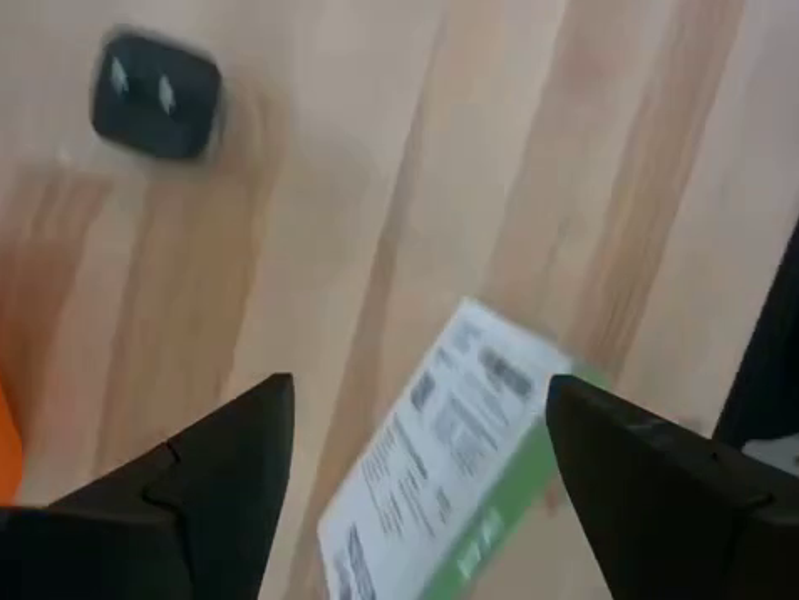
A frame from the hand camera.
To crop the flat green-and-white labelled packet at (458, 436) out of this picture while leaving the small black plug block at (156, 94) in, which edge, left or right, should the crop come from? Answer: Right.
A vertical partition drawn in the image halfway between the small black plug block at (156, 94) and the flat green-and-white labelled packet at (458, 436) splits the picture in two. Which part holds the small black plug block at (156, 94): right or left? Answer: Left.
